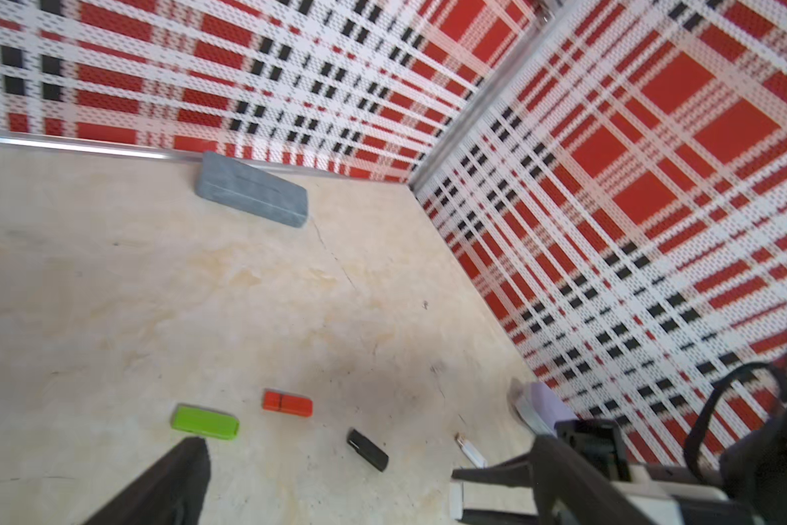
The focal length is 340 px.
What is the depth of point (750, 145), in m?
0.53
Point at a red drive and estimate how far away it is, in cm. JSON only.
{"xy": [287, 403], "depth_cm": 37.1}
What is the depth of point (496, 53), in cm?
71.5
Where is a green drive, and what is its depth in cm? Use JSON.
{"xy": [205, 422], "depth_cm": 31.6}
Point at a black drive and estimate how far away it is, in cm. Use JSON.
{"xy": [368, 450], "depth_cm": 39.1}
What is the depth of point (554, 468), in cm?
8.3
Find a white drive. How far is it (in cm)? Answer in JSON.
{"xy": [470, 450], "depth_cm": 48.0}
